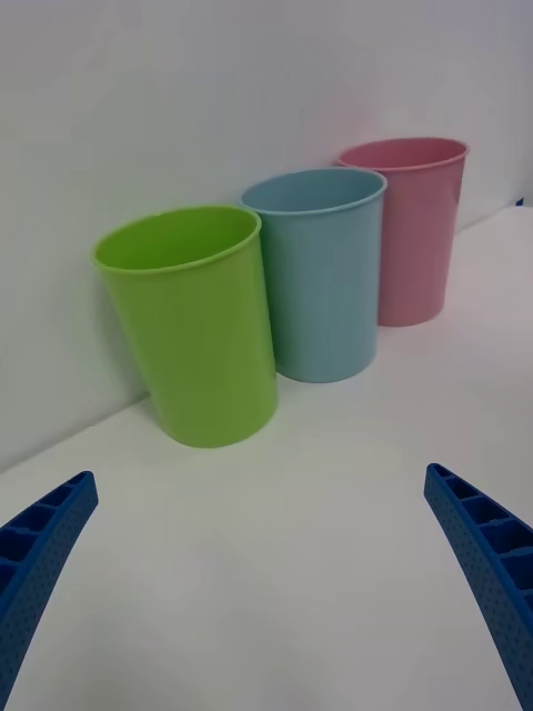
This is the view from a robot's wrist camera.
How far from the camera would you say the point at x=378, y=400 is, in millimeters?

524 millimeters

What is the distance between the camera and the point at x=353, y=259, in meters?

0.469 meters

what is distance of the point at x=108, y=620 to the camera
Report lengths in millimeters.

357 millimeters

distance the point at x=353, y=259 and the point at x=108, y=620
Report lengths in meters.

0.409 meters

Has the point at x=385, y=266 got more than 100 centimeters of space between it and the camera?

no

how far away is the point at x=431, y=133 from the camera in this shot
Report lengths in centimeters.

69.8 centimeters

